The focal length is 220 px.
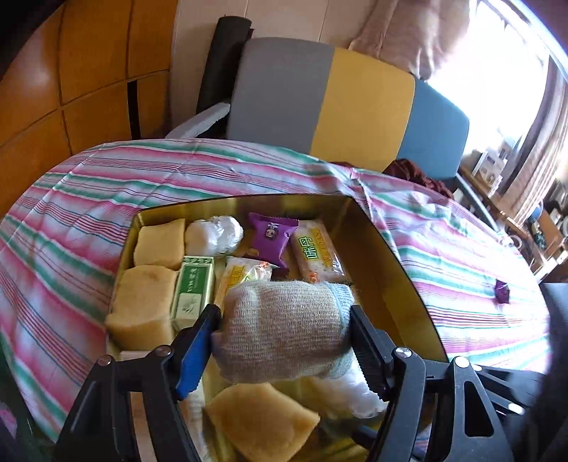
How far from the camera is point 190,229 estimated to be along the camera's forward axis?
22.5cm

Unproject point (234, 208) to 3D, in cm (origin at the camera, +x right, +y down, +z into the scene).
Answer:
(-5.6, -4.7, 25.0)

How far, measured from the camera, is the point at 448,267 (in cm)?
30.7

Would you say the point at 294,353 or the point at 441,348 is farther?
the point at 441,348

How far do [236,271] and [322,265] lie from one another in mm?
92

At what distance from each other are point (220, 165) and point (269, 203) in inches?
7.29

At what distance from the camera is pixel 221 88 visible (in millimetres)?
777

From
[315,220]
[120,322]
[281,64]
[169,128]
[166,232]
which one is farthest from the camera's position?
[169,128]

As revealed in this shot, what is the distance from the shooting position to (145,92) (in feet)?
2.305

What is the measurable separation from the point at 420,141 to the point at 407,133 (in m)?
0.082

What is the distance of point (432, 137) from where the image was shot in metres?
0.725

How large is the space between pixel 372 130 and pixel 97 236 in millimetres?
967

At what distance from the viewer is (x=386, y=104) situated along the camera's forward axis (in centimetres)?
68.8

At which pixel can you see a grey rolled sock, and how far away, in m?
(284,326), 0.095 m

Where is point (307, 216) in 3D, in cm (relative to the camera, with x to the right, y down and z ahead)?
(3.4, -4.2, 28.7)

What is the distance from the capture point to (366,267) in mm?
261

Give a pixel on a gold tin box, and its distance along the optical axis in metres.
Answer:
(390, 284), 0.223 metres

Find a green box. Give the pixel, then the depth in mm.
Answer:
(193, 288), 179 mm

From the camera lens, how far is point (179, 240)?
0.210 m

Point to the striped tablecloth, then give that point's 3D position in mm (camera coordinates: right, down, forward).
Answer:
(461, 263), at (361, 30, 328)

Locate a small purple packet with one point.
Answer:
(502, 291)

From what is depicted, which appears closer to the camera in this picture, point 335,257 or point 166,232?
point 166,232
